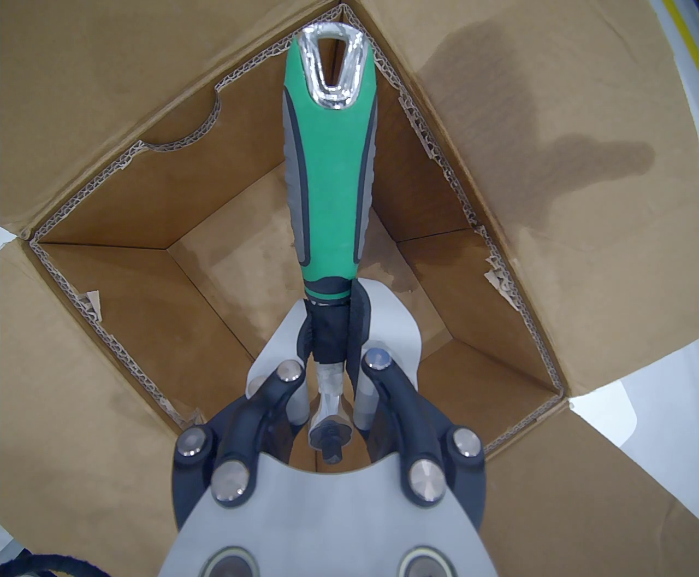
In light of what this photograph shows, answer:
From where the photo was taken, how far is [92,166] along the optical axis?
0.437 ft

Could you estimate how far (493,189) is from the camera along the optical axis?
0.152m

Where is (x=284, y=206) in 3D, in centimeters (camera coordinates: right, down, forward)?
(-6.5, -9.3, 29.4)

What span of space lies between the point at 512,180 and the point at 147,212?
0.839ft

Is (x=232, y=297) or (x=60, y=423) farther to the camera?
(x=232, y=297)

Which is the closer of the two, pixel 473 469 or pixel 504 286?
pixel 473 469

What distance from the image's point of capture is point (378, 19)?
13.2 cm

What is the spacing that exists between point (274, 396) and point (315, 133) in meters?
0.080

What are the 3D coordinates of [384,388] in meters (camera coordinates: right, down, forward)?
(0.013, 0.029, 0.078)

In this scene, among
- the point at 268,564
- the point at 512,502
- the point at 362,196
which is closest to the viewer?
the point at 268,564

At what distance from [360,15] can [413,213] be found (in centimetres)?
13.9

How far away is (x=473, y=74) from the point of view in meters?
0.134

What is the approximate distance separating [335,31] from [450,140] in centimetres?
10.3

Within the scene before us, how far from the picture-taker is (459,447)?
66 millimetres

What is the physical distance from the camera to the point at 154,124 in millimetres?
135

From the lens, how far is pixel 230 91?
0.144 m

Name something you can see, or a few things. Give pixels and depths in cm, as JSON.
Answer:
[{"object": "ratchet wrench", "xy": [330, 190], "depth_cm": 8.6}]

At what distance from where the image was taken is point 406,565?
0.148 feet
